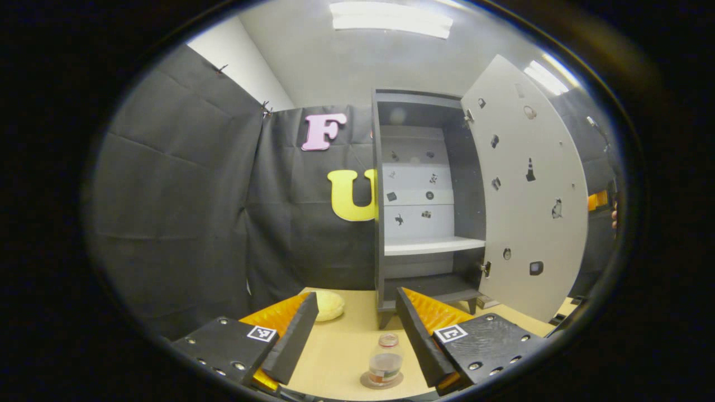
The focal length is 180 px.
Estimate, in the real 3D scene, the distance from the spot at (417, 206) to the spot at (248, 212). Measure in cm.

94.9 centimetres

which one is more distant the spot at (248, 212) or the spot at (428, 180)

the spot at (248, 212)

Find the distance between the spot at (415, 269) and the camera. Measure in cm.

71.8 centimetres

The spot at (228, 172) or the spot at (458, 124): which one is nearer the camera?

the spot at (458, 124)

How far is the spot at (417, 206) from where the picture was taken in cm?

77.5 centimetres

